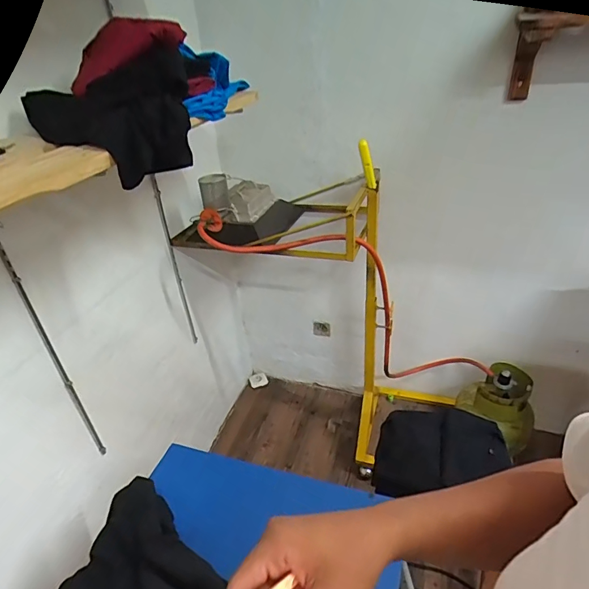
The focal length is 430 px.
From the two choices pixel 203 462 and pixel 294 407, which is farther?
pixel 294 407

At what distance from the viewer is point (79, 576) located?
2.289ft

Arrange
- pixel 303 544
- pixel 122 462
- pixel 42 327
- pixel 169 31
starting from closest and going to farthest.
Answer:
pixel 303 544 → pixel 169 31 → pixel 42 327 → pixel 122 462

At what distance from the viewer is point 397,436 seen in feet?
3.446

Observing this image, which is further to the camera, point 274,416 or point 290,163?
point 274,416

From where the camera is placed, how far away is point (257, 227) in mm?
1335

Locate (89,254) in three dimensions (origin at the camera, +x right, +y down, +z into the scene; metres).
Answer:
(-0.514, -0.100, 1.069)

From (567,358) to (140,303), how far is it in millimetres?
1509

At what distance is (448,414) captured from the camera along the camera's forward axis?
1054 mm

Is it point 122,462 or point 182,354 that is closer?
point 122,462

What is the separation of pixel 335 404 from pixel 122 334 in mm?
1043

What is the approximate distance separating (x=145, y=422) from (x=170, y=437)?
0.440 ft

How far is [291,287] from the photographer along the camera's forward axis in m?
1.748

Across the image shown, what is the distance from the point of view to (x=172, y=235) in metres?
1.370

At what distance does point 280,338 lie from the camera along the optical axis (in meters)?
1.946

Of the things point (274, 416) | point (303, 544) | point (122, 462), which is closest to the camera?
point (303, 544)

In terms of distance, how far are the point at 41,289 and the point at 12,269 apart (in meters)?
0.083

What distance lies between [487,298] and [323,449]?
0.867m

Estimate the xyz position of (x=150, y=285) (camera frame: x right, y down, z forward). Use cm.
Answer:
(-44.0, -2.9, 130.3)

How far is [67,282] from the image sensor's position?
1013 mm

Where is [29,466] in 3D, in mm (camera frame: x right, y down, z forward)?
(-613, 400, 990)

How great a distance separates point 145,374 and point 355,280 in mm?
798

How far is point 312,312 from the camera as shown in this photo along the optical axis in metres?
1.799
